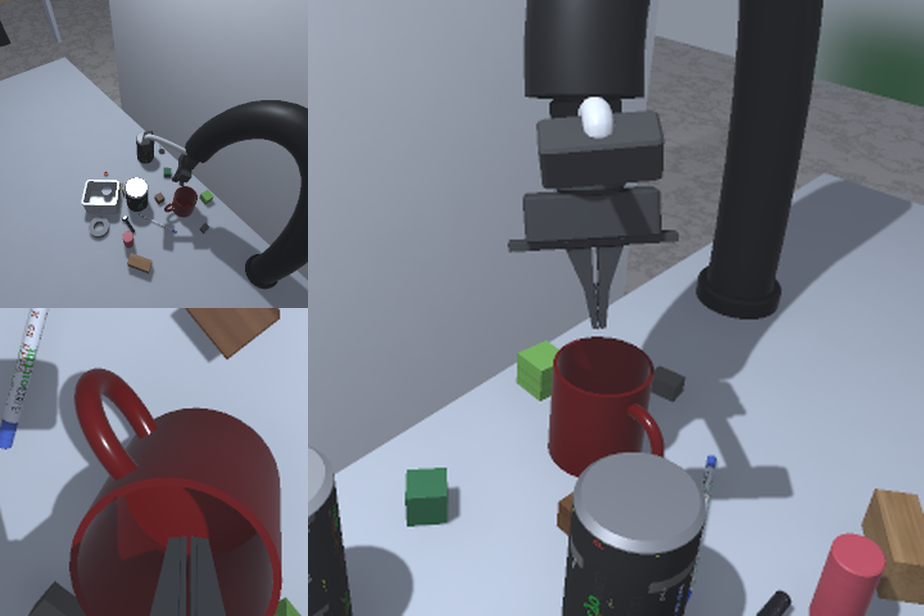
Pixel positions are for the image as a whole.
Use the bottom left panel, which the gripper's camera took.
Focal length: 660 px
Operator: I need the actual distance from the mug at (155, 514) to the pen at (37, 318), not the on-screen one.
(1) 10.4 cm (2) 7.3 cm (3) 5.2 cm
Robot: (1)
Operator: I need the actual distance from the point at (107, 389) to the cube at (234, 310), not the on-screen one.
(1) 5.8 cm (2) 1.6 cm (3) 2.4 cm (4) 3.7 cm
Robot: (1)
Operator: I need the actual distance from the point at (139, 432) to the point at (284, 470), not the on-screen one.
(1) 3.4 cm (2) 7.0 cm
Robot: (2)
